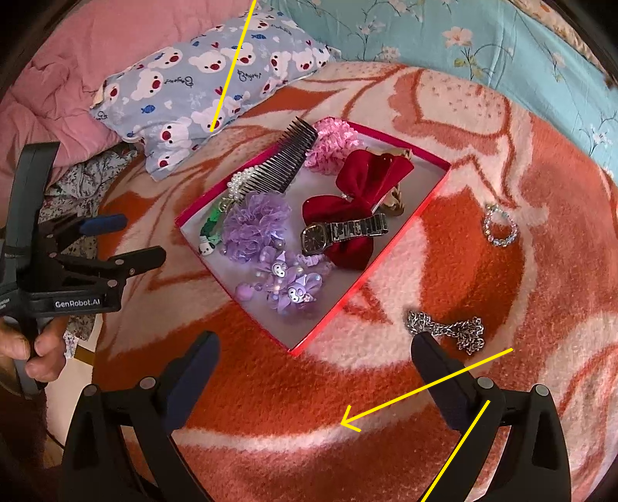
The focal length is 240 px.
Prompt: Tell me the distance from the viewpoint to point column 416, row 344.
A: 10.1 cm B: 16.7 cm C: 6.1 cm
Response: A

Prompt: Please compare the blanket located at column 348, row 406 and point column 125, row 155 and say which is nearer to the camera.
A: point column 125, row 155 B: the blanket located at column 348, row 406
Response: B

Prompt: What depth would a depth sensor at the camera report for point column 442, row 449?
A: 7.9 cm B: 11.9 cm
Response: B

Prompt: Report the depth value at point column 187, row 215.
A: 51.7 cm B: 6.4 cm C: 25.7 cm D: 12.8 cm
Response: C

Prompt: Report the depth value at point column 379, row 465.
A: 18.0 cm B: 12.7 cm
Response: B

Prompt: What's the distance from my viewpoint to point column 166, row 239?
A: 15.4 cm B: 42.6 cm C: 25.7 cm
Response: C

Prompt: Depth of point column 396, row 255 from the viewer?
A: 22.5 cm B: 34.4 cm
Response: A

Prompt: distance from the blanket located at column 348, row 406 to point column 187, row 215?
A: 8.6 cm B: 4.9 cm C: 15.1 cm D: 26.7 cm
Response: D

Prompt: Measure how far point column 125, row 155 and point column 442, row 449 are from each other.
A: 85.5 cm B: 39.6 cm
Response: A

